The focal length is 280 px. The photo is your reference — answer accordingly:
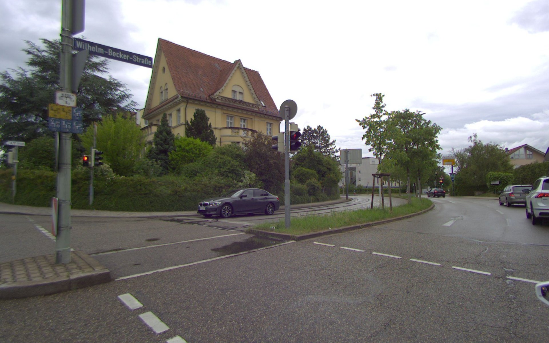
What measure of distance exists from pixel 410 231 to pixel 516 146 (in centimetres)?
9167

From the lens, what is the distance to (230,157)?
2133cm

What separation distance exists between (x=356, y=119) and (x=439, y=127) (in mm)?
6015

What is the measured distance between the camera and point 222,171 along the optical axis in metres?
21.3

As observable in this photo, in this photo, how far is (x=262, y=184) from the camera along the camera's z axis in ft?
78.8

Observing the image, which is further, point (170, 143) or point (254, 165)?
point (170, 143)

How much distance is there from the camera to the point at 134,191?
1526 cm

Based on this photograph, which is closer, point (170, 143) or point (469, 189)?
point (170, 143)

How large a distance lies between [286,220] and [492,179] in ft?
144

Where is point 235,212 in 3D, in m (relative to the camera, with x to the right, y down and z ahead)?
(-2.13, 1.92, 14.52)

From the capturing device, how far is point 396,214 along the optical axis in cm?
1183

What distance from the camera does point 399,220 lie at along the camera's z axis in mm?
10628

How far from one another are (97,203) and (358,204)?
43.1ft

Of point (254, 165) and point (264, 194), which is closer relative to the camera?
point (264, 194)

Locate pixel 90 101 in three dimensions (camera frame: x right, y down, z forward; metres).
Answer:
(-18.85, -6.96, 28.49)

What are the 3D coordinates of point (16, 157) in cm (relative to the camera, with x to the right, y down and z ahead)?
(-1527, -90, 1654)

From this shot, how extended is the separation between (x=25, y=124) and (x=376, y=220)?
98.0 feet

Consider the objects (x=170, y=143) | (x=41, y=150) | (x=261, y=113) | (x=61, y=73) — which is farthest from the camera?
(x=261, y=113)

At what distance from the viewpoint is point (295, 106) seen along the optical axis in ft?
27.0

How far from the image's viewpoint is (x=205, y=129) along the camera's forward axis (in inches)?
1037

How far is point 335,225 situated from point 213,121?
25.7 m

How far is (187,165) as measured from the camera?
21.5 metres

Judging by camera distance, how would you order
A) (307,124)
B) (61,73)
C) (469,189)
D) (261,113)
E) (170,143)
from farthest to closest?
(307,124) > (469,189) > (261,113) > (170,143) > (61,73)
